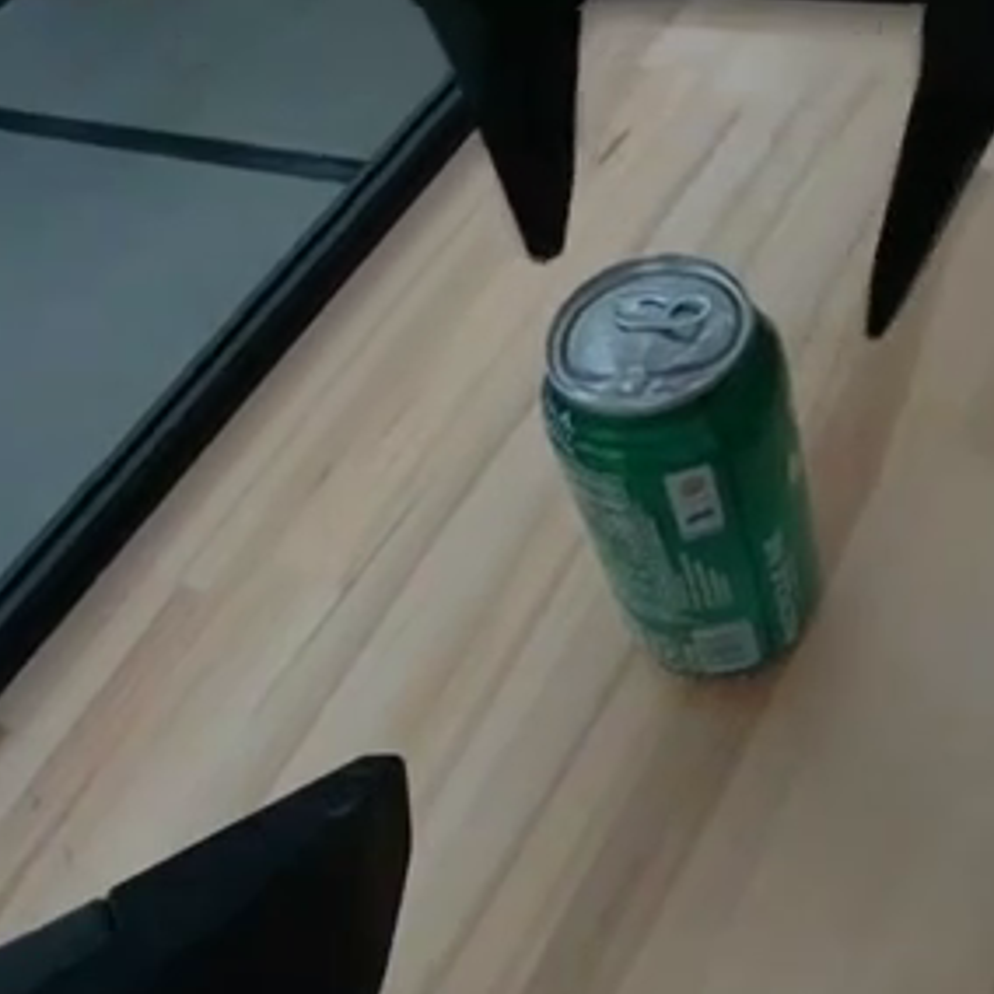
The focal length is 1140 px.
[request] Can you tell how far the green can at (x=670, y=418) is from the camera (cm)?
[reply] 27 cm, roughly.
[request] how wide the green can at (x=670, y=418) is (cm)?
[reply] I'd put it at 6 cm.
